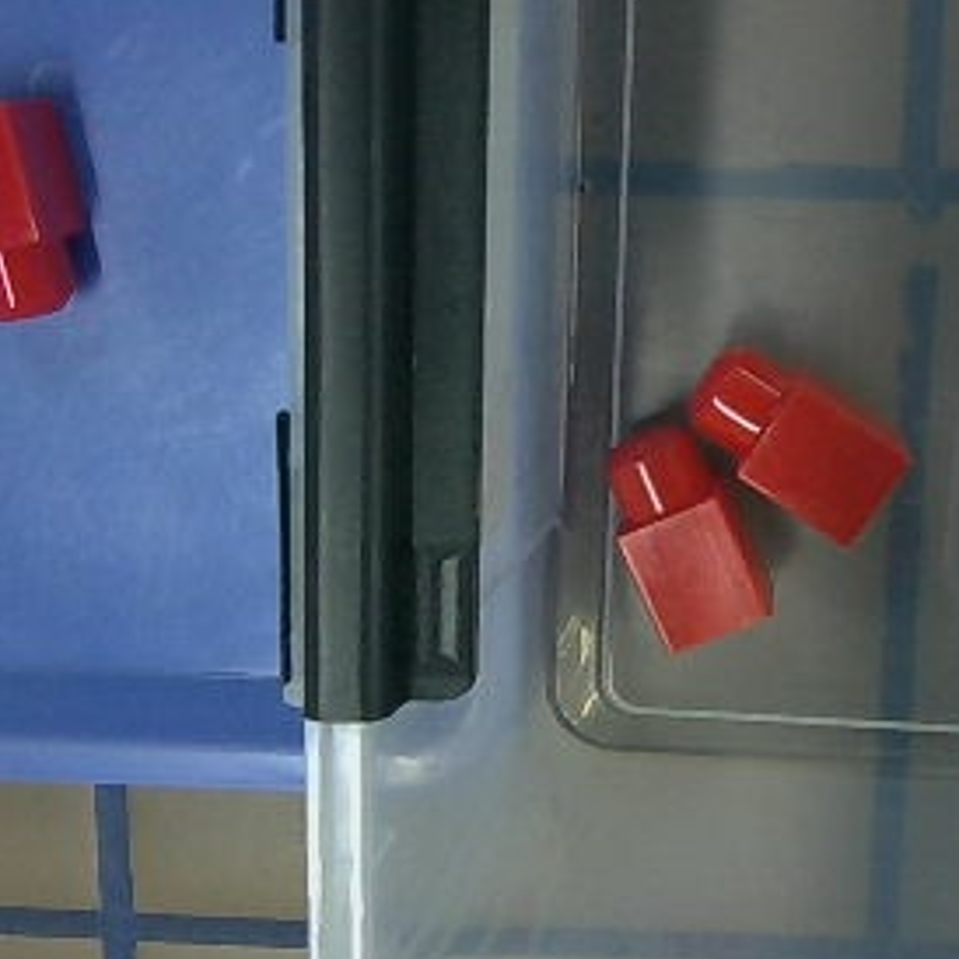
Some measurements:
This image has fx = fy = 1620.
Q: How much length does the red block at pixel (803, 446) have?
A: Approx. 5.6 cm.
Q: How much is the width of the red block at pixel (803, 446)?
A: Approx. 3.3 cm.
